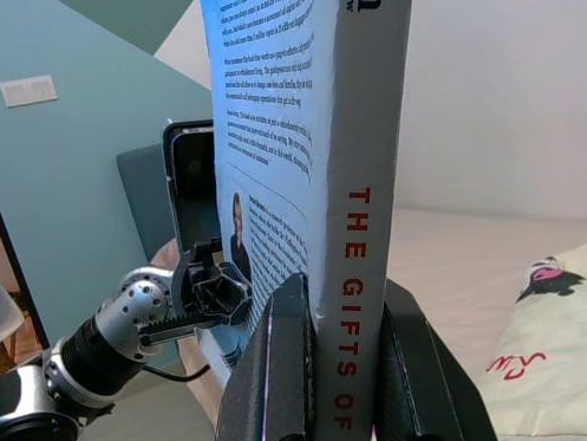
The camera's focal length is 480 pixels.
### Checking: how far is the book at (362, 245) from my camera right now?
7.3 centimeters.

### Please give distance of the book at (362, 245) from the point at (340, 397).
2.9 centimeters.

### Find the depth of the point at (304, 396).
6.7 centimeters.

